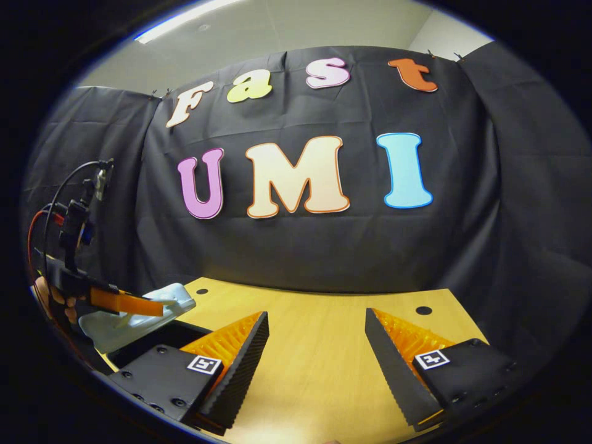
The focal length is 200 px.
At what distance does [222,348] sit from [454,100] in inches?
42.03

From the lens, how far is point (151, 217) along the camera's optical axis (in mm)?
873

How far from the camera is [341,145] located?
639 mm

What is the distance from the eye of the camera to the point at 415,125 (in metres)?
0.560

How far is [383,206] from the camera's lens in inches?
24.42

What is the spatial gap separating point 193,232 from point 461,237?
1.122 metres

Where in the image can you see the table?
[320, 370]

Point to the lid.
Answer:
[126, 324]

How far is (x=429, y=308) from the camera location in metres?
0.474

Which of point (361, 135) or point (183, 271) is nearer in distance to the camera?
point (361, 135)

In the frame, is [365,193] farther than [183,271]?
No

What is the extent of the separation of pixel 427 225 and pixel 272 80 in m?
0.960

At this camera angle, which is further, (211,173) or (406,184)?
(211,173)

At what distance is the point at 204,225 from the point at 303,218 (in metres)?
0.431

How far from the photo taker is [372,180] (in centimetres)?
62.4

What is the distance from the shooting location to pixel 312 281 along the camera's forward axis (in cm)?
71.4

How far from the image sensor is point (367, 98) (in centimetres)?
59.7

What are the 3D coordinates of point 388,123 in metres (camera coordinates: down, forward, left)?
(-0.418, 0.590, -0.332)

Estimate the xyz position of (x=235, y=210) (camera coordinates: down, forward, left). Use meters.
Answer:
(-0.051, 0.743, 0.234)
